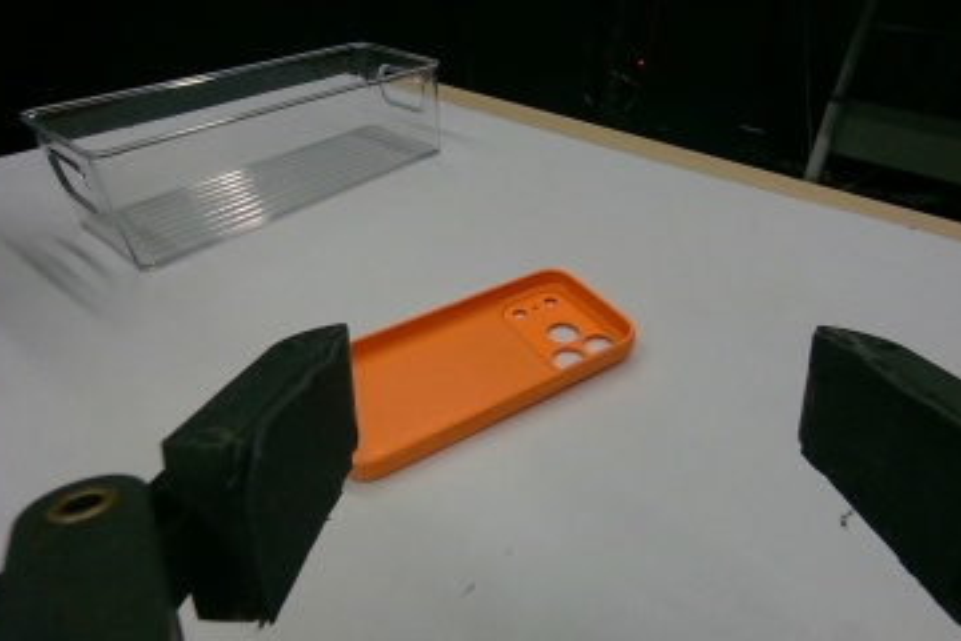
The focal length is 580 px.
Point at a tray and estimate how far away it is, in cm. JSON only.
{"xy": [188, 156], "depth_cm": 33.0}
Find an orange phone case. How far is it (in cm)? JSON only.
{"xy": [460, 367], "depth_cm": 28.1}
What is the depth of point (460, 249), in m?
0.370
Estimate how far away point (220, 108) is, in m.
0.424
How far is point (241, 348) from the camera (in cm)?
28.9
